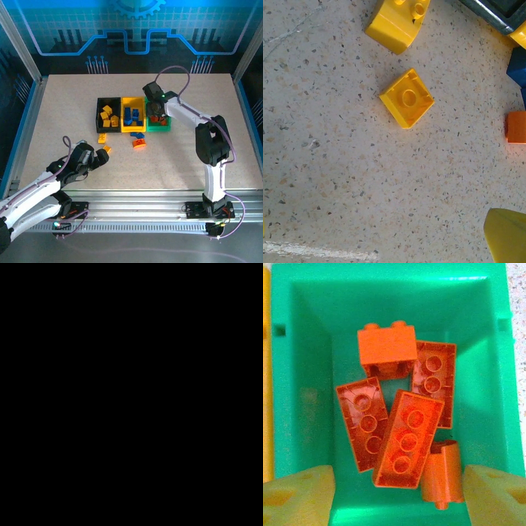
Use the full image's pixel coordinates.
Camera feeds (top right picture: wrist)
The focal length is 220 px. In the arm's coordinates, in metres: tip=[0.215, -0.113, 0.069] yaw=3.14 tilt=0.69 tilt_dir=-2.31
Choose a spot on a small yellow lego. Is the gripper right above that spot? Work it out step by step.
Small yellow lego: pixel (407, 99)
Where the gripper would land: (329, 190)
Error right in the picture ≈ 0.053 m
Error up in the picture ≈ 0.062 m
Picture right, in the arm's axes = (cos(yaw), sin(yaw)) = (cos(3.14), sin(3.14)) = (-1.000, 0.002)
Picture up, in the arm's axes = (-sin(yaw), cos(yaw)) = (-0.002, -1.000)
Move = error right × picture right + error up × picture up = 0.053 × (-1.000, 0.002) + 0.062 × (-0.002, -1.000) = (-0.053, -0.062) m
Goal = tip + move = (0.215, -0.113) + (-0.053, -0.062) = (0.162, -0.175) m
Length of the move = √((-0.053)² + (-0.062)²) = 0.082 m
Lined up (within 0.02 m)? 0.082 ≥ 0.02, so no
